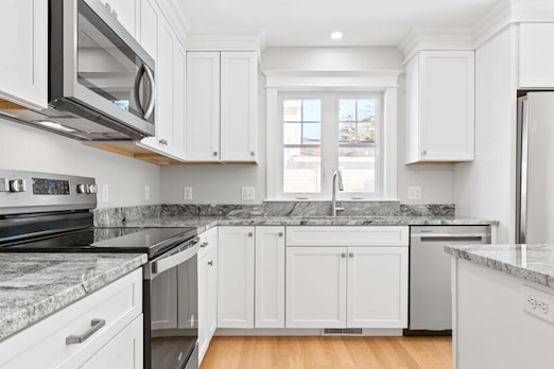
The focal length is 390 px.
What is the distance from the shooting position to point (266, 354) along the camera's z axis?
2553mm

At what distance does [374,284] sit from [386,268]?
15 centimetres

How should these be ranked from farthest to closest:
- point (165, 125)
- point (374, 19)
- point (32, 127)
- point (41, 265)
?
1. point (374, 19)
2. point (165, 125)
3. point (32, 127)
4. point (41, 265)

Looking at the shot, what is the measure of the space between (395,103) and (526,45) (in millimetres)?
1050

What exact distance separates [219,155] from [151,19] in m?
1.13

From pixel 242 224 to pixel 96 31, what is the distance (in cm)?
172

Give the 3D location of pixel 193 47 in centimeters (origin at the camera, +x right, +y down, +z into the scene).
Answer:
(-65, -107, 308)

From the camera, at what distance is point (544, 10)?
264 cm

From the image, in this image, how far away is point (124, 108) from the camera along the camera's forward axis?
1.62 meters

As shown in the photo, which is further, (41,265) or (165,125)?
(165,125)

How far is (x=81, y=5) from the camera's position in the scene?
1281 mm

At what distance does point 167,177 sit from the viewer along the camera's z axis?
11.1 ft

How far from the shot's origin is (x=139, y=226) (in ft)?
7.03

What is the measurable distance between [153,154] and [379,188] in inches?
78.3

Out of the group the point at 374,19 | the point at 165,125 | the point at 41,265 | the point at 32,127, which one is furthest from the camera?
the point at 374,19

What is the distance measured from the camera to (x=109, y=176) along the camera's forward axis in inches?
93.0

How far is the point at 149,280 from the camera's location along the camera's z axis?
4.13ft

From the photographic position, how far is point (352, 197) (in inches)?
138

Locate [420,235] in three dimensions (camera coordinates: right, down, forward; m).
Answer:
(1.05, 0.38, 2.87)

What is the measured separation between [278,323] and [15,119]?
2116 mm

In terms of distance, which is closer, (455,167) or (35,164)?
(35,164)

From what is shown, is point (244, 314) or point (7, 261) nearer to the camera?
point (7, 261)

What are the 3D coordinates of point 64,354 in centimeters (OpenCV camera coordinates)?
(-43, 34, 77)
